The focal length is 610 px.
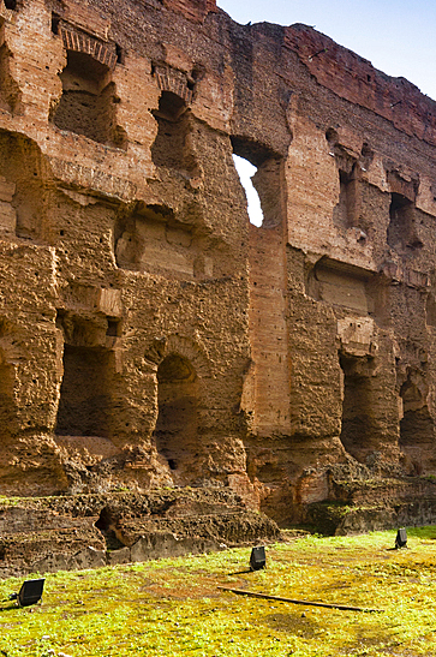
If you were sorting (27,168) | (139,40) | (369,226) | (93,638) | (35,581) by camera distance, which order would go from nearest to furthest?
1. (93,638)
2. (35,581)
3. (27,168)
4. (139,40)
5. (369,226)

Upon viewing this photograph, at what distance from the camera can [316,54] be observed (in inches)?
558

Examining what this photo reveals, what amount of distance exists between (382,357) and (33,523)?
9.38 meters

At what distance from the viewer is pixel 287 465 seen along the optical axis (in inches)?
447

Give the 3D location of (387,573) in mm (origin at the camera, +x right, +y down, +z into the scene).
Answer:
(1870, 2707, 6475)

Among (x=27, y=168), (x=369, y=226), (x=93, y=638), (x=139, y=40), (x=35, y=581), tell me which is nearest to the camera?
(x=93, y=638)

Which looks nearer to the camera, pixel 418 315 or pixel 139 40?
pixel 139 40

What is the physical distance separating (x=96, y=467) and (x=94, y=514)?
40.1 inches

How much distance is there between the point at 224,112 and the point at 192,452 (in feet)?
20.7

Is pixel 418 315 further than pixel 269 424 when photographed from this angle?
Yes

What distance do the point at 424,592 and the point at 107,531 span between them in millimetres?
4040

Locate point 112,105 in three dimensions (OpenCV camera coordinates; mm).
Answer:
(-1686, -3500, 10207)

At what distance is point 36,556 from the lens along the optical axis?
21.9 ft

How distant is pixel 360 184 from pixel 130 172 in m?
6.68

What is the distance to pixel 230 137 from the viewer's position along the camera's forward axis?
1196 cm

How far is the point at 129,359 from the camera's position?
923 centimetres

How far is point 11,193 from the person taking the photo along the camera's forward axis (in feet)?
29.5

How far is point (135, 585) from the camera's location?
234 inches

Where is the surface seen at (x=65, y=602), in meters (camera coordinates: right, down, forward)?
(-1.37, 2.45, 5.20)

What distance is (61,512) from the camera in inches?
284

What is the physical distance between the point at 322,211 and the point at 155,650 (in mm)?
10819

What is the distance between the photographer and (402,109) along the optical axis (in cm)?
1667

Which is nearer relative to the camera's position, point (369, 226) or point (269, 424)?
point (269, 424)
